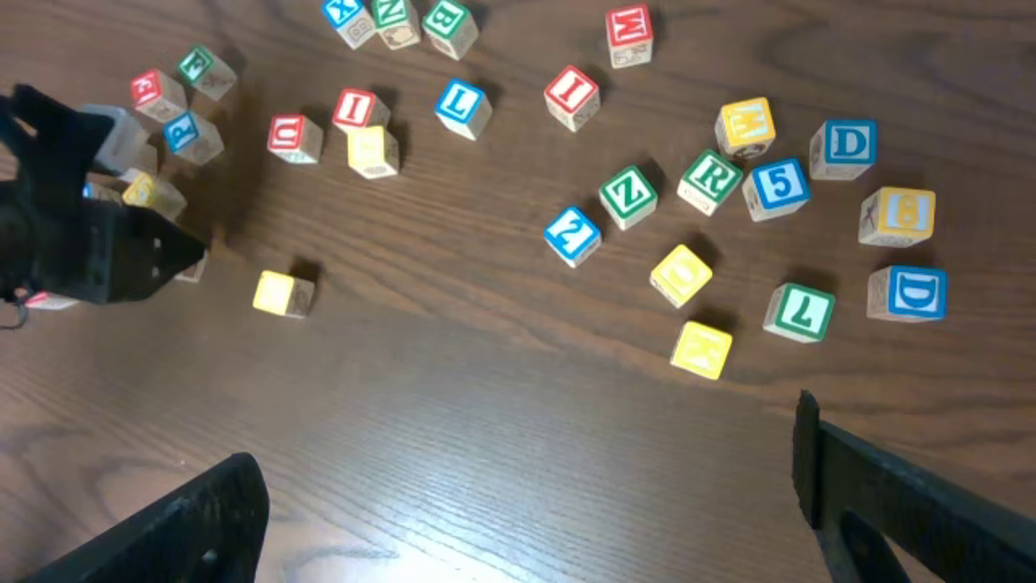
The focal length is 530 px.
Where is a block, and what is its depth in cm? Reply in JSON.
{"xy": [897, 209], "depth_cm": 32.8}
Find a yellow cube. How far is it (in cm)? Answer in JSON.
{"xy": [703, 347], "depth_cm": 34.0}
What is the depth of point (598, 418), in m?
0.376
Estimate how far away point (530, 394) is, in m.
0.389
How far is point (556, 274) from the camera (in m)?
0.398
